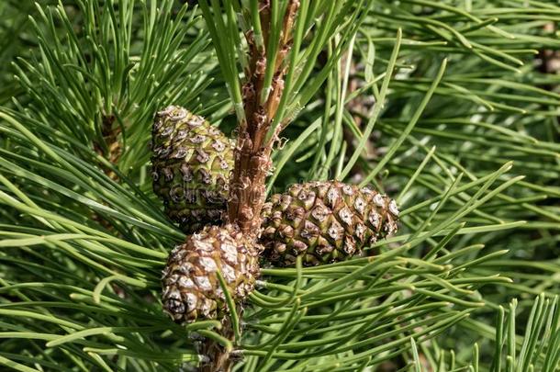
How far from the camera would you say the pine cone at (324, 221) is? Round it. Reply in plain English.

From the lens, the pine cone at (324, 221) is about 44 cm away.

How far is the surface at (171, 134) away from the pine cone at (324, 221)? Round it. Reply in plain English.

The vector from the surface at (171, 134) to the pine cone at (324, 221) has a length of 6 cm.

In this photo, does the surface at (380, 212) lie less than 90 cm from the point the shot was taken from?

Yes.

